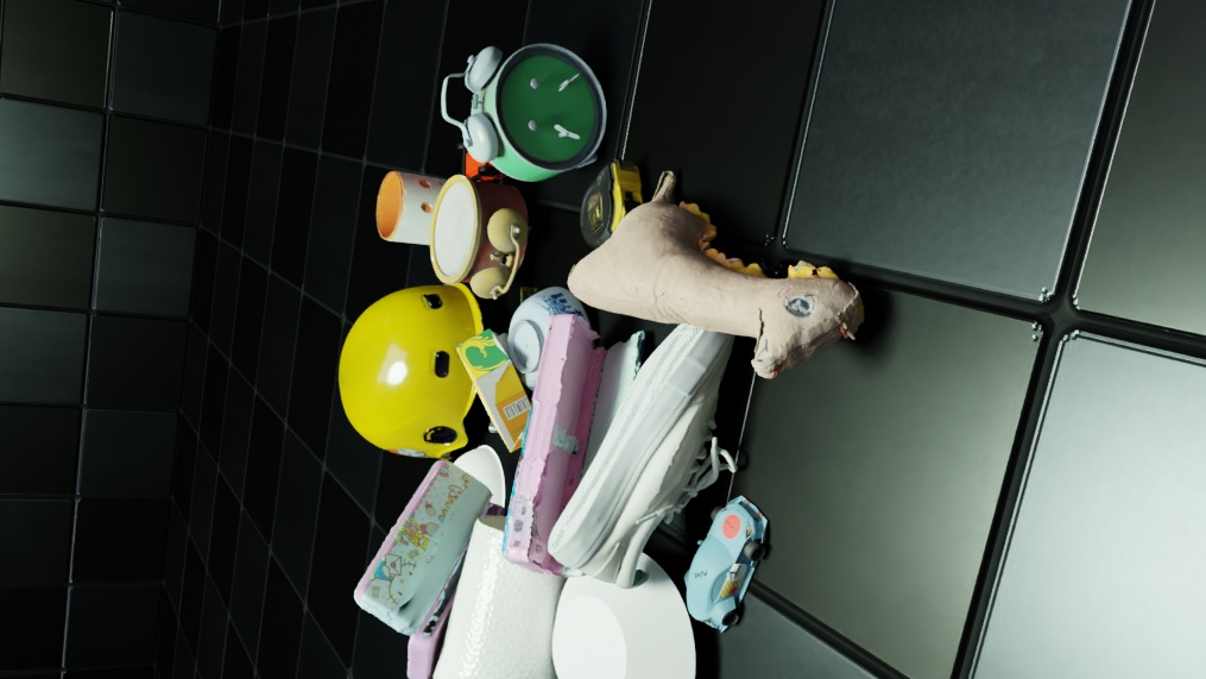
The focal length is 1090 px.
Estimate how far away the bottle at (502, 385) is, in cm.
120.1
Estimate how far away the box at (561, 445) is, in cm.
97.0
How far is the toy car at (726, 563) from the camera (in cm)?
85.5
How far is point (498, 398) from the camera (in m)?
1.11
